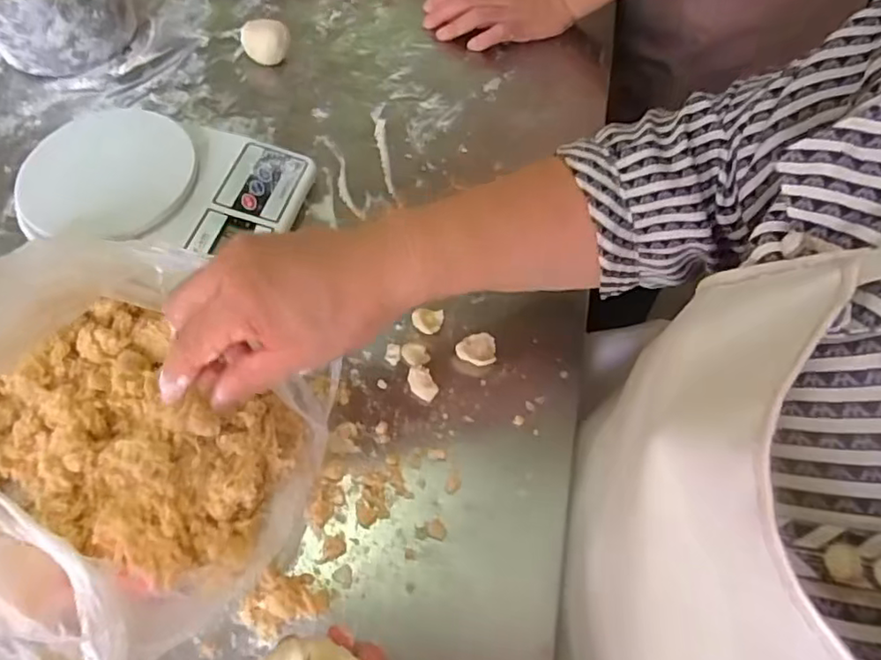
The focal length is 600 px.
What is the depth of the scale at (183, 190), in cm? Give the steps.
Edge pixels: (19, 169), (308, 196)
Physical span ≈ 23.0 cm
Span in pixels = √((308 - 19)² + (196 - 169)²) = 290 px
Distance = focal length · physical span / span in pixels = 600 · 23.0 / 290 = 47.6 cm
